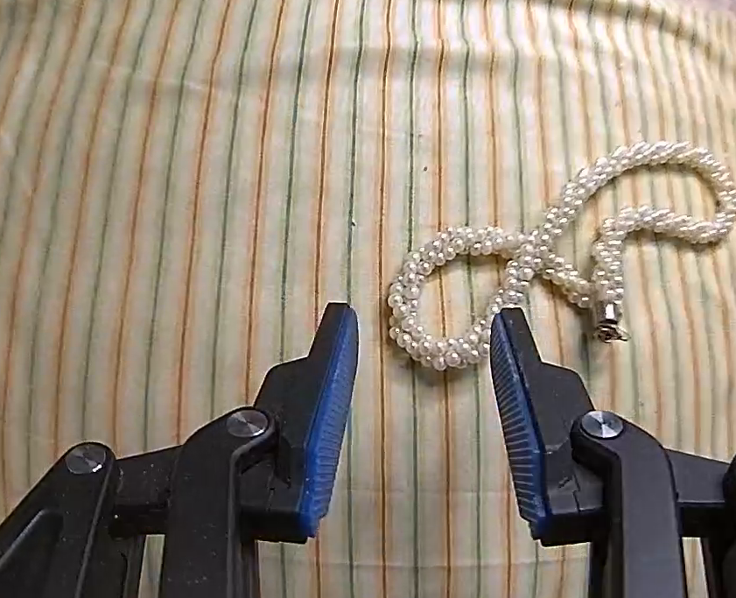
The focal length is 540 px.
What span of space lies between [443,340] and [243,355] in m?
0.056

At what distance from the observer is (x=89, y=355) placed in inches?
5.46

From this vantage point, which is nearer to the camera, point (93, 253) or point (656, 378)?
point (93, 253)

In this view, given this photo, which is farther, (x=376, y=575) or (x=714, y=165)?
(x=714, y=165)

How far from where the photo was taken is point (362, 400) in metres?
0.151

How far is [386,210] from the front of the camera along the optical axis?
16.1cm

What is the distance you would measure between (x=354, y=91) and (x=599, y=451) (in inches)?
5.23

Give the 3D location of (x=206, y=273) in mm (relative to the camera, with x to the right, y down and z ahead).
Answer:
(-46, -6, 149)

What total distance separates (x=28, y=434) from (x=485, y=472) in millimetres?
133

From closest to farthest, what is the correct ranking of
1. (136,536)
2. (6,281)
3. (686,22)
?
(136,536)
(6,281)
(686,22)

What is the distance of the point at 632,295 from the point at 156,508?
0.158 m

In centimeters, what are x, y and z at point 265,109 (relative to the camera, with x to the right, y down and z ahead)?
(-3.3, -5.8, 15.9)

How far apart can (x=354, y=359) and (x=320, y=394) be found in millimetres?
31

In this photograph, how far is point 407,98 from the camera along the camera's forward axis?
0.167 m

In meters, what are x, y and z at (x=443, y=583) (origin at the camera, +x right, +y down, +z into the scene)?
(0.020, 0.087, 0.146)

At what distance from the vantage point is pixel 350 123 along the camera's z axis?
16.2 centimetres

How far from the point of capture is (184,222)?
0.150m

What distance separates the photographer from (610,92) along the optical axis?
0.595ft

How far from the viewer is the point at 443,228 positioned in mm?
163

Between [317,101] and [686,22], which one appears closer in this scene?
[317,101]

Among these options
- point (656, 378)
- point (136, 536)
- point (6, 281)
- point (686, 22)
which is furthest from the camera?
point (686, 22)

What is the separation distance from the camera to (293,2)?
0.165 metres
